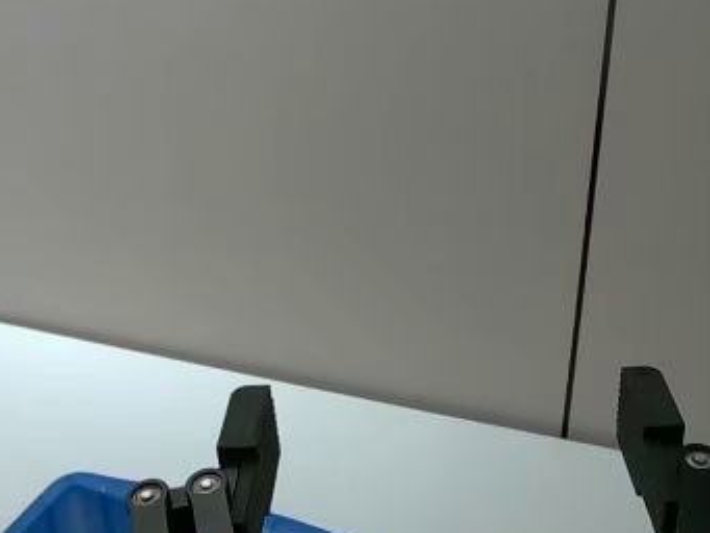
Need to know if the box located at [80, 525] is further from the camera than the point at [404, 165].
No
Need to know if the point at [244, 459] is further from the camera than the point at [190, 454].
No
Need to know if the point at [427, 88] is further from the camera than the point at [259, 290].
No
Need to know if the point at [525, 236] is further from the camera than the point at [146, 192].
No
For the log: distance between the point at [427, 88] and the point at [244, 459] in millimeters? Leave out the unit.
398
How far is the point at [525, 236] to the box located at [80, 525] in millimeters? Leave out the unit.
314
